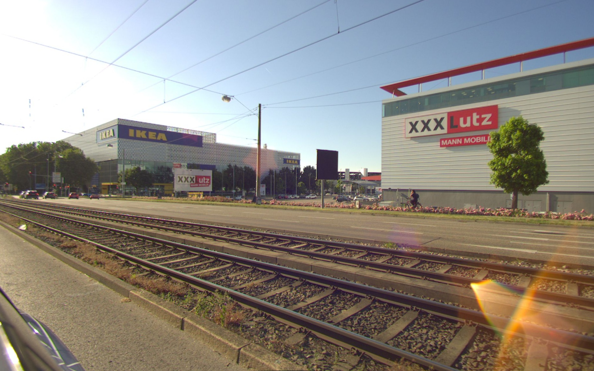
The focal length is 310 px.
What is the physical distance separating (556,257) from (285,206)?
29.7 metres

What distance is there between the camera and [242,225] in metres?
13.4

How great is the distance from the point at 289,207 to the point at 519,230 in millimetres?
21578

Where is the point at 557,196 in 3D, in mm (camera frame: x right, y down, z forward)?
(45565, 2063, 53064)

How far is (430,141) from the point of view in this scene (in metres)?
67.4

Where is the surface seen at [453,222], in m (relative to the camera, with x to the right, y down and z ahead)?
(9.41, 2.15, 18.08)

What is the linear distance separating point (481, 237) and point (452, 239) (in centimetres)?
153

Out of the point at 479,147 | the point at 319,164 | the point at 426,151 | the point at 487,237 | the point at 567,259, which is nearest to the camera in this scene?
the point at 567,259

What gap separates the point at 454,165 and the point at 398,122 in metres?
16.0

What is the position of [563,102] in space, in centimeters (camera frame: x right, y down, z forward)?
(4610, -1351, 5250)

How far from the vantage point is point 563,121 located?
172ft

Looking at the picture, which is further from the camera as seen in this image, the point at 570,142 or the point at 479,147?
the point at 479,147

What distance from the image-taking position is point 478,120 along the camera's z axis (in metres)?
60.7

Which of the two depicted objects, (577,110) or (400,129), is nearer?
(577,110)

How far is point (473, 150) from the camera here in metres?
61.7

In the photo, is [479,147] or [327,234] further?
[479,147]

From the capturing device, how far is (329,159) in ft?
94.6

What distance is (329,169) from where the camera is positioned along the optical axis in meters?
28.7

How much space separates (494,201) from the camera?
5930 cm

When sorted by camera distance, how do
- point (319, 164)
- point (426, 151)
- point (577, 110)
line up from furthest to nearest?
point (426, 151), point (577, 110), point (319, 164)

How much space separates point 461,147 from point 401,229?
2307 inches

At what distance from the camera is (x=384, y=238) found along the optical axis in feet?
35.2

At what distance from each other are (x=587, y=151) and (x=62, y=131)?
70448 mm
